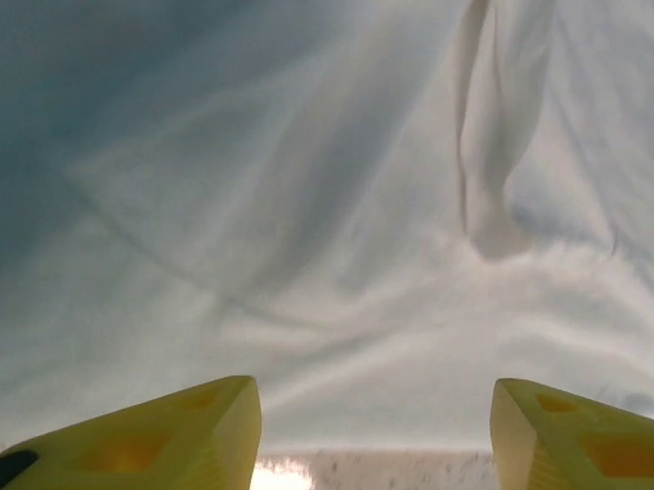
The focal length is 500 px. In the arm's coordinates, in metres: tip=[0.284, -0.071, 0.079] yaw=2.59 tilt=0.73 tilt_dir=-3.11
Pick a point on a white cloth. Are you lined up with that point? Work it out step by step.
White cloth: at (246, 126)
Where the gripper would land, going straight down: (238, 317)
Error right in the image ≈ 0.004 m
Error up in the image ≈ 0.056 m
Image right, in the arm's axes = (cos(yaw), sin(yaw)) = (cos(2.59), sin(2.59)) = (-0.852, 0.524)
Image up, in the arm's axes = (-sin(yaw), cos(yaw)) = (-0.524, -0.852)
Move = error right × image right + error up × image up = 0.004 × (-0.852, 0.524) + 0.056 × (-0.524, -0.852) = (-0.033, -0.046) m
Goal = tip + move = (0.284, -0.071) + (-0.033, -0.046) = (0.251, -0.117) m
Length of the move = √((-0.033)² + (-0.046)²) = 0.057 m
Lined up (within 0.02 m)? 0.057 ≥ 0.02, so no
